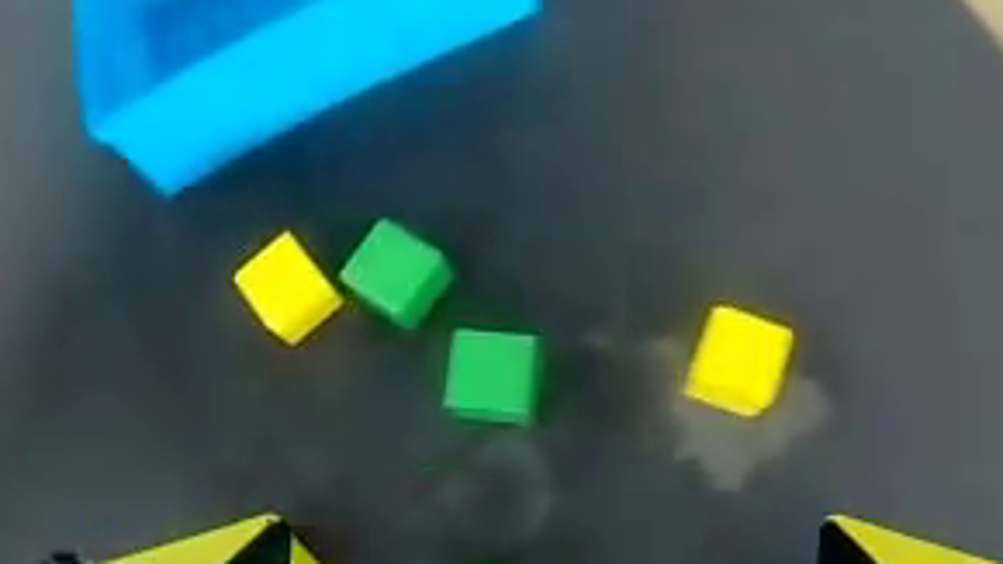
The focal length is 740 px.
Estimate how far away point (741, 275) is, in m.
0.303
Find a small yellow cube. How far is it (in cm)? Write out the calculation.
Pixel: (738, 368)
Opposite edges: (725, 410), (756, 315)
Apparent span = √((756 - 725)² + (410 - 315)²) = 100 px
Actual span ≈ 3.7 cm
Distance = focal length · actual span / apparent span = 740 · 3.7 / 100 = 27.4 cm
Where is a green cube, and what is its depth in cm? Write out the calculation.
Pixel: (392, 271)
Opposite edges: (361, 247), (437, 302)
Apparent span = √((437 - 361)² + (302 - 247)²) = 94 px
Actual span ≈ 3.8 cm
Distance = focal length · actual span / apparent span = 740 · 3.8 / 94 = 29.9 cm
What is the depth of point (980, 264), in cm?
29.9
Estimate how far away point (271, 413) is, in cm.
28.9
